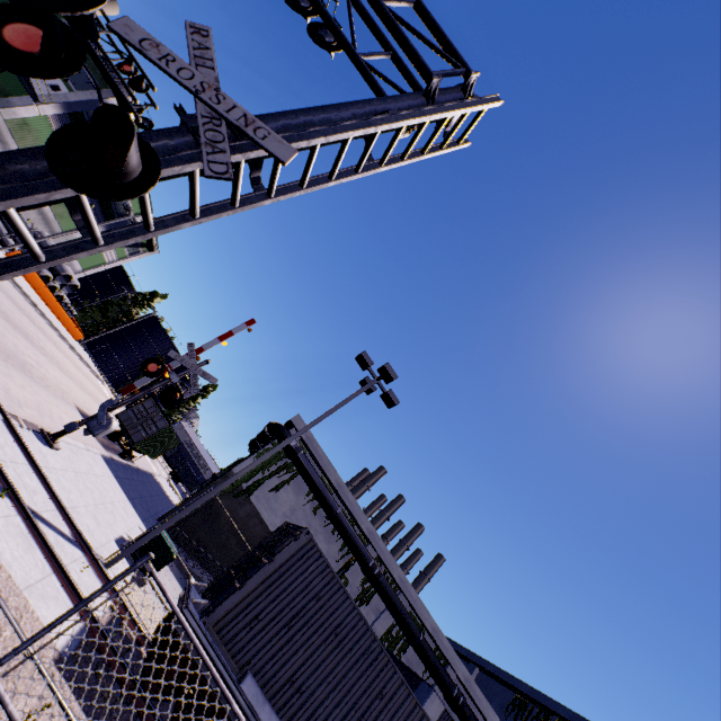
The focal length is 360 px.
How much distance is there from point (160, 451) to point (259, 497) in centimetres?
1144

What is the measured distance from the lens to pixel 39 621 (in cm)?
538

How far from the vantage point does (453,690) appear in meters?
24.0

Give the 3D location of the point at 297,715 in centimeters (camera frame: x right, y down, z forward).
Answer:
(-126, 719, 729)

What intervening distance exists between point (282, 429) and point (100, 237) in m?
22.9

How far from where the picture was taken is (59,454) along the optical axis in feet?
36.6

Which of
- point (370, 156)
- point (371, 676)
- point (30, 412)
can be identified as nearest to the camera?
point (370, 156)

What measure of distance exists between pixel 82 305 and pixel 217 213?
76.1 meters

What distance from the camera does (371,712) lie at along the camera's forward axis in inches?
307

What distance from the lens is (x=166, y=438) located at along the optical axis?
88.2 feet

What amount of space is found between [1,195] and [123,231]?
1047 millimetres

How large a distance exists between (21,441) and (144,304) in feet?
235

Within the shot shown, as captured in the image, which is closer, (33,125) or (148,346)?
(33,125)

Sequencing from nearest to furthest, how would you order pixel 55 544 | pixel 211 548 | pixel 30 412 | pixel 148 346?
pixel 55 544, pixel 30 412, pixel 211 548, pixel 148 346

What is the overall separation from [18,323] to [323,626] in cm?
2203

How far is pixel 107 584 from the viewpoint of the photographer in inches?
111

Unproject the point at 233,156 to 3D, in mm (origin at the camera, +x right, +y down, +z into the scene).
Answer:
(-1192, -1923, 3391)

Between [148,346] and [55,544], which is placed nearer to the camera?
[55,544]

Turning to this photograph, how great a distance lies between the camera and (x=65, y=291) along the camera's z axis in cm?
4094

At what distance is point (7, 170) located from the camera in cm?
279

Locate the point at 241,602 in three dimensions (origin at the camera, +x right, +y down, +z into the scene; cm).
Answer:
(-249, 507, 756)

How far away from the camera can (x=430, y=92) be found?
204 inches

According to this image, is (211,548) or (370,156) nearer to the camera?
(370,156)
